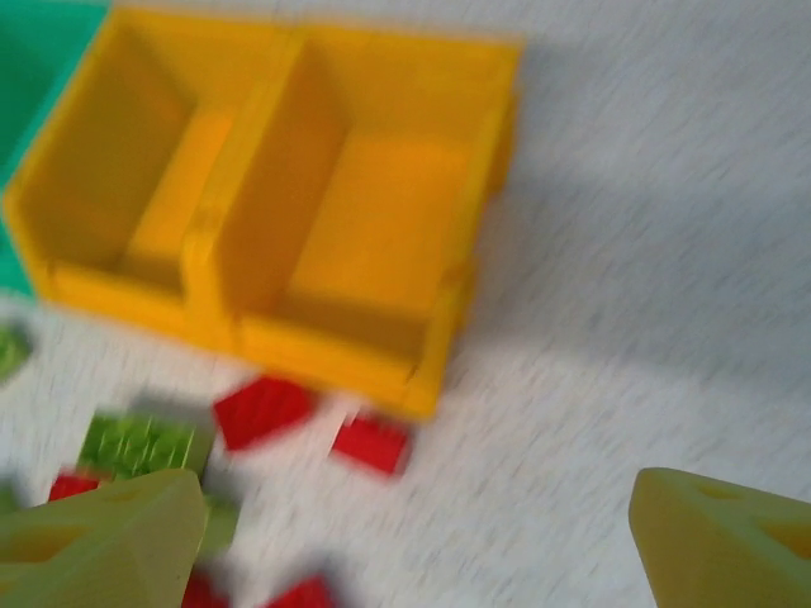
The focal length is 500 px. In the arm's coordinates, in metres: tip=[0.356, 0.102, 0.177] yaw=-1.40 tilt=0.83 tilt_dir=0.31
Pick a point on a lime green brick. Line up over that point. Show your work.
Lime green brick: pixel (146, 446)
Where the gripper would land: (465, 496)
Gap right in the image: about -0.169 m
Gap up in the image: about 0.025 m
Image right, in the arm's axes = (cos(yaw), sin(yaw)) = (cos(-1.40), sin(-1.40)) = (0.170, -0.985)
Image up, in the arm's axes = (-sin(yaw), cos(yaw)) = (0.985, 0.170)
Move = gap right * image right + gap up * image up = -0.169 * (0.170, -0.985) + 0.025 * (0.985, 0.170) = (-0.004, 0.171) m
Goal = tip + move = (0.356, 0.102) + (-0.004, 0.171) = (0.352, 0.273) m
Length of the move = sqrt((-0.004)^2 + 0.171^2) = 0.171 m
Lined up before the move (within 0.02 m)? 0.171 >= 0.02, so no
